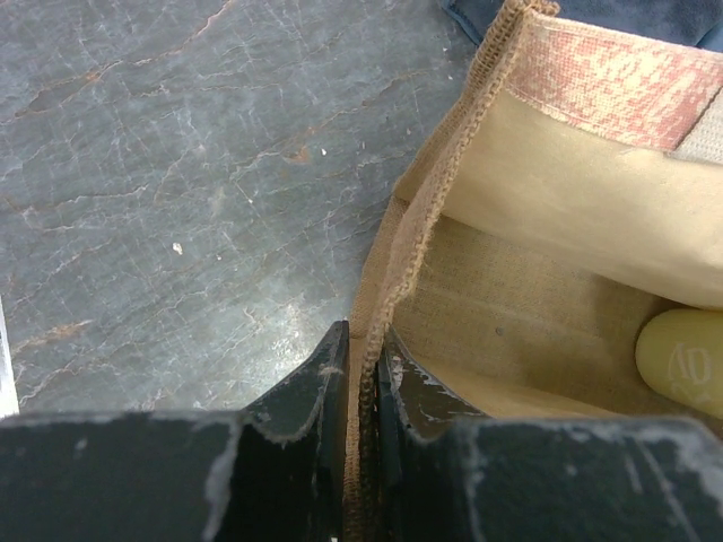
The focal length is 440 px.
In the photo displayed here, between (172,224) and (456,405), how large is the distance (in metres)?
0.338

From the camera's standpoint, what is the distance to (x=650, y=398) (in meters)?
0.369

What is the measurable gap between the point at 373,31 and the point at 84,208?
0.921 ft

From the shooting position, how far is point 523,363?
0.368m

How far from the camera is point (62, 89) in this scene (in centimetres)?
35.8

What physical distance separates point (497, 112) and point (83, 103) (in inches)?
14.18

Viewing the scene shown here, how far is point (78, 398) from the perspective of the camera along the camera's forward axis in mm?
359

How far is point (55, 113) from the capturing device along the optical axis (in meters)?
0.358

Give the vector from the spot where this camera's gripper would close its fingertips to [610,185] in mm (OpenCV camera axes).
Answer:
(95, -51, 18)

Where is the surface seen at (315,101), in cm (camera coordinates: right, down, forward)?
(-4.4, -14.0, 36.5)

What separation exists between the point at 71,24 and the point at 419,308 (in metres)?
0.369

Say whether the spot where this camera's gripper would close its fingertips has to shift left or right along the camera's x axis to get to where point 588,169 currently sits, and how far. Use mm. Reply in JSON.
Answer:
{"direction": "right", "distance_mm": 83}

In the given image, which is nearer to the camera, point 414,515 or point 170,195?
point 414,515

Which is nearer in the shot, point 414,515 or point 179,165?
point 414,515

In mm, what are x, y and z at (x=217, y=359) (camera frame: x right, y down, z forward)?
(-125, 74, 363)

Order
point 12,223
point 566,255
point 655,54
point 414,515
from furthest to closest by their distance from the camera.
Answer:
point 12,223 → point 566,255 → point 655,54 → point 414,515

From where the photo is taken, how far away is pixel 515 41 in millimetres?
110

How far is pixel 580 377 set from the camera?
36.9 cm

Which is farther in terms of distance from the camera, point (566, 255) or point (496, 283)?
point (496, 283)

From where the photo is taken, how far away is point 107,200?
0.359 metres

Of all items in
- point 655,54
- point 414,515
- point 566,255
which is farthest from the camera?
point 566,255

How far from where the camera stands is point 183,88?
0.361m

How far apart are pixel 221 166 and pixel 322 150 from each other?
0.084 metres

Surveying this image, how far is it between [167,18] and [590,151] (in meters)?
0.362

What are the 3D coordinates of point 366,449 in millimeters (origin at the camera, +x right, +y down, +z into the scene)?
(0, 43, 106)

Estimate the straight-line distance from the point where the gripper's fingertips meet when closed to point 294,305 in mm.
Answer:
224

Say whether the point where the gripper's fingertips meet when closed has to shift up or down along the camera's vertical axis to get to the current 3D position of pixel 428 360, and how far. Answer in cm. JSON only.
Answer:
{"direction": "down", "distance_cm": 5.5}
